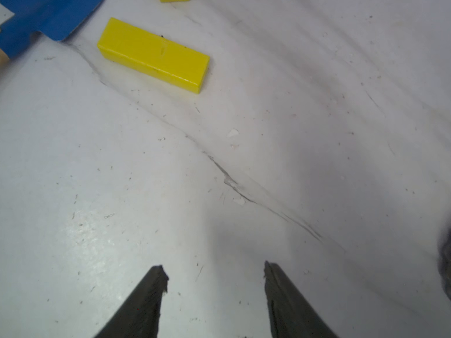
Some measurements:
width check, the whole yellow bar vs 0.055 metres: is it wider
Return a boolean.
false
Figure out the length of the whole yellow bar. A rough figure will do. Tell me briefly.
0.09 metres.
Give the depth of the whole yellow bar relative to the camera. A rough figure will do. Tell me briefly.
About 0.17 metres.
